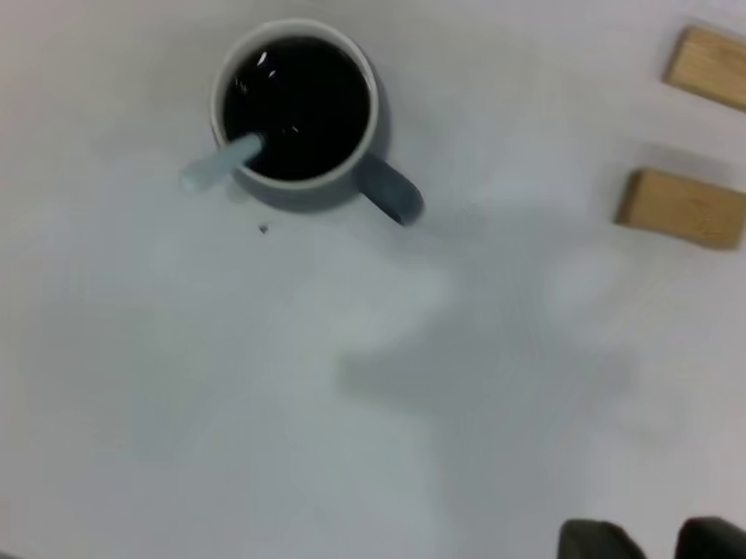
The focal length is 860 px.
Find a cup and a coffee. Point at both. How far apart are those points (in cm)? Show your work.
Cup: at (389, 187), depth ≈ 40.9 cm
Coffee: at (300, 106), depth ≈ 43.9 cm
Gap across the image ≈ 6.3 cm
Depth gap = 43.9 - 40.9 = 3.0 cm
Distance = sqrt(gap across the image^2 + depth gap^2) = sqrt(6.3^2 + 3.0^2) = 7.0 cm
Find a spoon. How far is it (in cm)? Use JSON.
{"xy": [218, 163], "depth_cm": 42.0}
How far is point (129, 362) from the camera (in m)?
0.520
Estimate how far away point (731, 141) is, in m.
0.484
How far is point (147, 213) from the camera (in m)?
0.512
